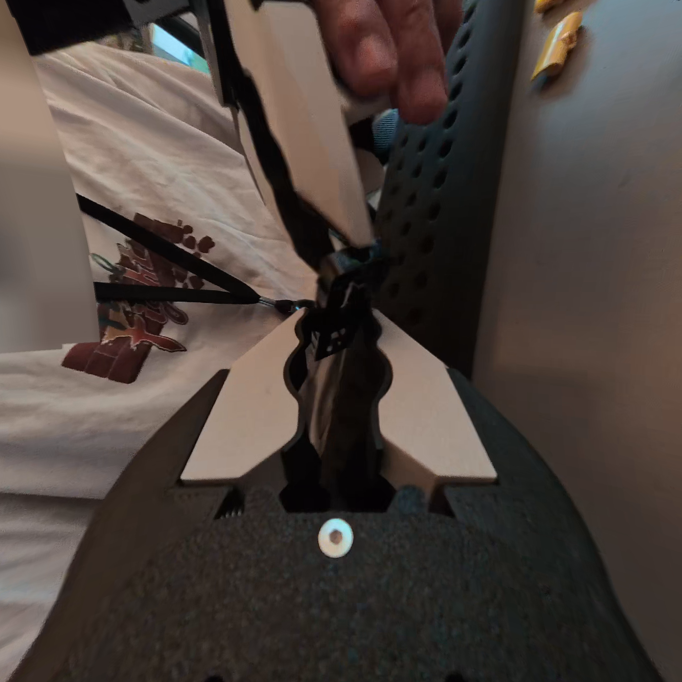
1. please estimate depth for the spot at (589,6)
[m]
0.14
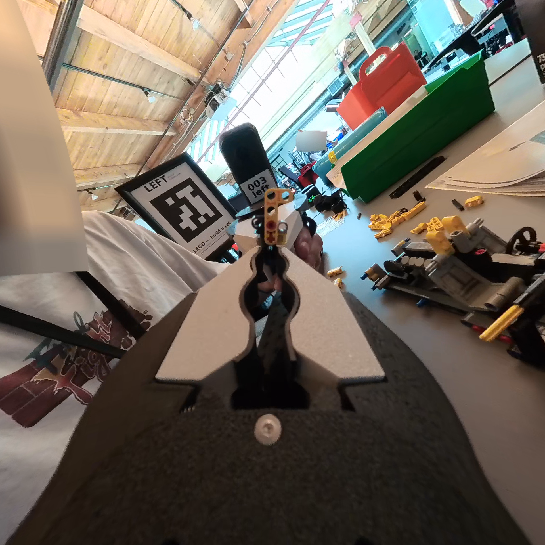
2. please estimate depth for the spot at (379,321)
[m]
0.08
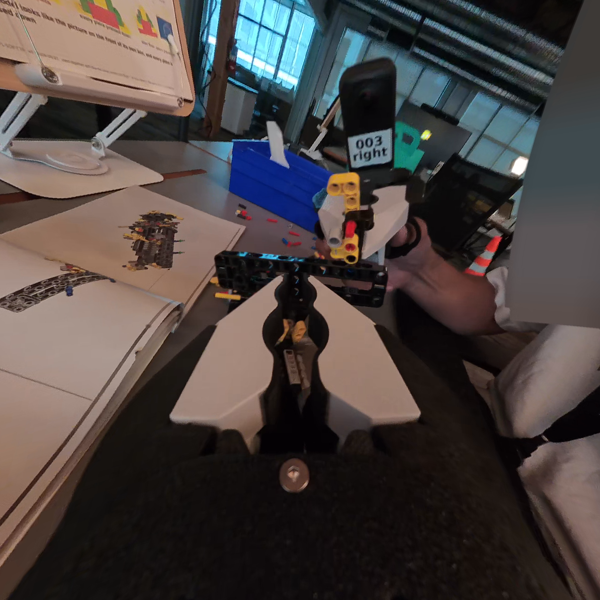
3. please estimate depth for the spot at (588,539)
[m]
0.22
